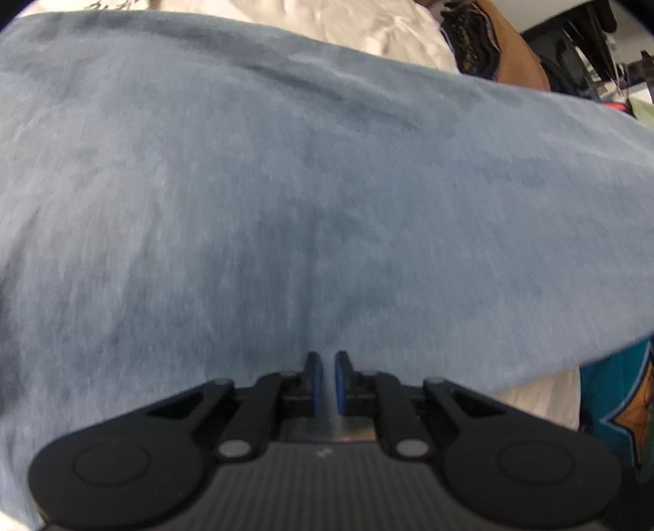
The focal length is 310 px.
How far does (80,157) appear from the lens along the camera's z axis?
109 mm

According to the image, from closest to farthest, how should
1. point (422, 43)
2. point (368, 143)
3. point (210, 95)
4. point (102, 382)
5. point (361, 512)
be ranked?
point (361, 512) → point (102, 382) → point (210, 95) → point (368, 143) → point (422, 43)

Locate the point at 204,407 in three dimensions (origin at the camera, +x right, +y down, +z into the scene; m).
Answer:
(-0.033, 0.033, 0.073)

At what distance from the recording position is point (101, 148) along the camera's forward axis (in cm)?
11.4

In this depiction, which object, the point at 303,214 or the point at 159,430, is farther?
the point at 303,214

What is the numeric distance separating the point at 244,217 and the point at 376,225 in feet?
0.228

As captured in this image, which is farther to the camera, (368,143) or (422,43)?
(422,43)

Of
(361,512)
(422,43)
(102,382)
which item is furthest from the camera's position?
(422,43)

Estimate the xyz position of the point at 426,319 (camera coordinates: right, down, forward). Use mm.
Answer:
(53, 17, 152)

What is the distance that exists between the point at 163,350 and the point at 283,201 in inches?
3.54

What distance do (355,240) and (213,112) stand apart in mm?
108

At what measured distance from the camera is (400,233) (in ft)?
0.525

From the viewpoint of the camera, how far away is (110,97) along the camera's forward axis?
116 millimetres

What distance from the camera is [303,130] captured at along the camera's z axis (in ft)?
0.515

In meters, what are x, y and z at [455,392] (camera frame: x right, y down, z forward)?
(0.041, 0.033, 0.084)

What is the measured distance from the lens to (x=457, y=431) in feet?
0.200

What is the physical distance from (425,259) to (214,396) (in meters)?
0.127

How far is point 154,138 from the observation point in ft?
0.412

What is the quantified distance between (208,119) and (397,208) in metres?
0.117

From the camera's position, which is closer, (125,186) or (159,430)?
(159,430)

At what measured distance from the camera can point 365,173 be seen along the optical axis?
0.535 ft

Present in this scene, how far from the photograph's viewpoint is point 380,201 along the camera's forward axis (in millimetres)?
162

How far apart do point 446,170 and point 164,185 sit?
0.556ft
